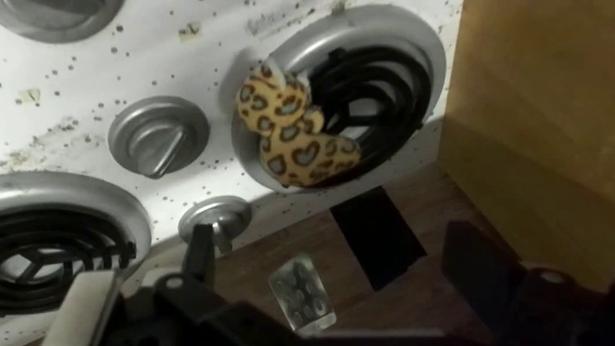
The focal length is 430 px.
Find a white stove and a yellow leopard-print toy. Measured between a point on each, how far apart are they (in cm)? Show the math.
White stove: at (164, 50), depth ≈ 19.4 cm
Yellow leopard-print toy: at (306, 155), depth ≈ 19.3 cm
Gap in the image plane ≈ 8.0 cm
Depth gap = 19.4 - 19.3 = 0.1 cm
Straight-line distance = √(gap in the image plane² + depth gap²) = √(8.0² + 0.1²) = 8.0 cm
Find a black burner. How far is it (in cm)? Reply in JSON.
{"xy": [63, 238], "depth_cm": 24.8}
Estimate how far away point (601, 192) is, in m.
0.19
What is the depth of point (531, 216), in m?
0.25
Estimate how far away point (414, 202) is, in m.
0.33
